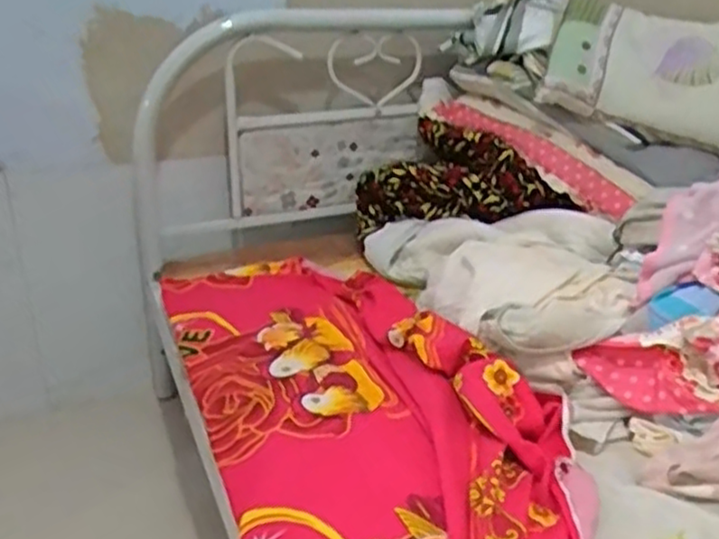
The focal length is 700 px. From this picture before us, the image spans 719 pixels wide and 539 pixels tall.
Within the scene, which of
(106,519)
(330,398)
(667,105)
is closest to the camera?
(330,398)

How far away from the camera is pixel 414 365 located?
1.148 meters

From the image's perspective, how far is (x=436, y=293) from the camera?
4.419 feet

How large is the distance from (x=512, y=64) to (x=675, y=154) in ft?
1.333

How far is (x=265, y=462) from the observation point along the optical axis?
1019 mm

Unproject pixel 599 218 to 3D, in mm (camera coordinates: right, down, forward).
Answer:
(492, -104, 1425)

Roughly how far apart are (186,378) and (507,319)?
0.588 metres

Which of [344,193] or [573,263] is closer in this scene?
[573,263]

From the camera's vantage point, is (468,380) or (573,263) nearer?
(468,380)

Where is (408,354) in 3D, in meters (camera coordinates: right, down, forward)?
(0.082, 0.140, 1.160)

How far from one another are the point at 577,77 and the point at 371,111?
0.535 meters

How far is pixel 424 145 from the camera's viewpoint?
5.813ft

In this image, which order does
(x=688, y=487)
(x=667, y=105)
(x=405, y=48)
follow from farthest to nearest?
(x=405, y=48) → (x=667, y=105) → (x=688, y=487)

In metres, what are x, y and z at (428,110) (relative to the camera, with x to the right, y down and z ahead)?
(0.171, -0.392, 1.736)

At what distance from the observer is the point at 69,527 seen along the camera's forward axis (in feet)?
6.163

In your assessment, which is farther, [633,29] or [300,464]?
[633,29]

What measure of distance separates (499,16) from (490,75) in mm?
128

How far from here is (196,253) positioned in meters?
1.859

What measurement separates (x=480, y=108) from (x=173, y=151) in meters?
0.737

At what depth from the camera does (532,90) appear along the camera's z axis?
1.527 metres

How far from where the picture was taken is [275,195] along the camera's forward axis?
175.6 centimetres

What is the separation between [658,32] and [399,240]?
2.297ft

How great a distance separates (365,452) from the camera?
1.011 metres
